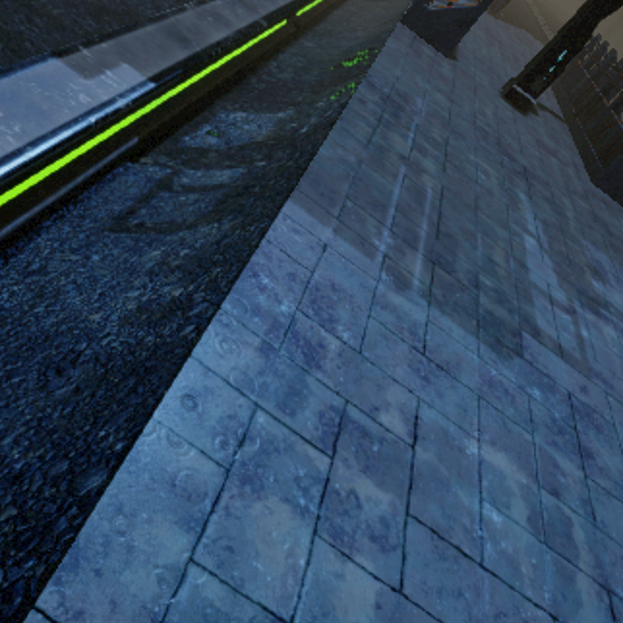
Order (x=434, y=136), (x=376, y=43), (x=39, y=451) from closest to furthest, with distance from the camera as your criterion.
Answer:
(x=39, y=451) < (x=434, y=136) < (x=376, y=43)

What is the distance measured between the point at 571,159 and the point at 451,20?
3.04 m

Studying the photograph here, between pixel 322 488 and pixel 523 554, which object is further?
pixel 523 554

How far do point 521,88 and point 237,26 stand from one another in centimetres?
605

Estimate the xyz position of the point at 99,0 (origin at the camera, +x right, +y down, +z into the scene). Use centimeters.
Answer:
(-258, -373, 735)

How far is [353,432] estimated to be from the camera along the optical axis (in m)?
2.97

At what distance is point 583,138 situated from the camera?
41.5 ft

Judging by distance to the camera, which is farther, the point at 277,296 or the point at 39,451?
the point at 277,296

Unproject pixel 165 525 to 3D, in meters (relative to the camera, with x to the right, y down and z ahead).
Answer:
(-0.50, 0.73, 2.00)

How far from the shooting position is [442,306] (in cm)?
450

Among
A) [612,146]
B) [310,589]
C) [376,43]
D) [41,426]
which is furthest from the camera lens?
[612,146]

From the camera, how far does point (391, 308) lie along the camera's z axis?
4.04m

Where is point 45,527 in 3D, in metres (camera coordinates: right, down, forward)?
(-0.91, 0.74, 1.96)

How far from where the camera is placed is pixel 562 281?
256 inches

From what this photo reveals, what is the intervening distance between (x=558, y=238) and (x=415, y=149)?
204 centimetres

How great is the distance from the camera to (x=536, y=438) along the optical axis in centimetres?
404

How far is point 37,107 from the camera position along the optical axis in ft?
12.5

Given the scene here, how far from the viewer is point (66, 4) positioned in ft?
22.2

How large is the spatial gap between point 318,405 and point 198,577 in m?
1.15

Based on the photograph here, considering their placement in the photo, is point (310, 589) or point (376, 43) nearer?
point (310, 589)

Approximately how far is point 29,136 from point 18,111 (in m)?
0.24

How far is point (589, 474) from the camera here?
13.5ft

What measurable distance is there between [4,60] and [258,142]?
248 cm
